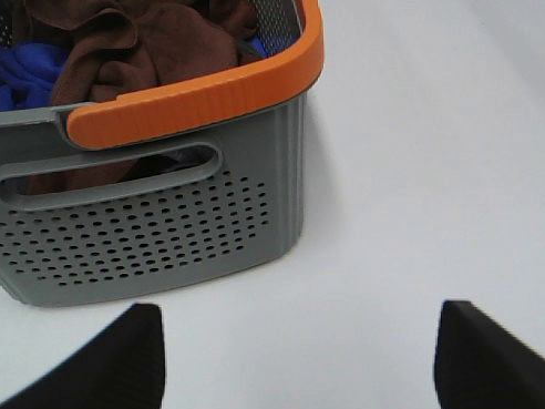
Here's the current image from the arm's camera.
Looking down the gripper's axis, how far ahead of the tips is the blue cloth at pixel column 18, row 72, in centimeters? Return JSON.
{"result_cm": 36.0}
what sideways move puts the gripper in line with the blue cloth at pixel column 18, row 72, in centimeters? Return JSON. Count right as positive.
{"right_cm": -22.4}
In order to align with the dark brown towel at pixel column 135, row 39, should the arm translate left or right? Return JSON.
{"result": "left"}
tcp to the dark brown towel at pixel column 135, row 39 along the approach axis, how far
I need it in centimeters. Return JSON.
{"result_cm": 36.3}
